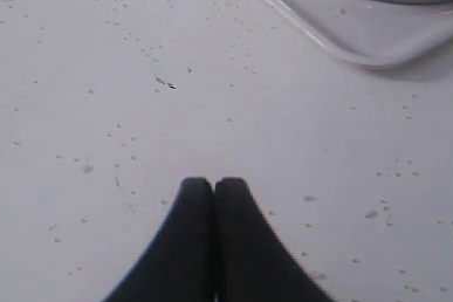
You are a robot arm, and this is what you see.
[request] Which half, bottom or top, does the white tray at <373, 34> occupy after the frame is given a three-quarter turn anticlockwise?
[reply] Bottom
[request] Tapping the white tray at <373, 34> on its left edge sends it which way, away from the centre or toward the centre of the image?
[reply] Away from the centre
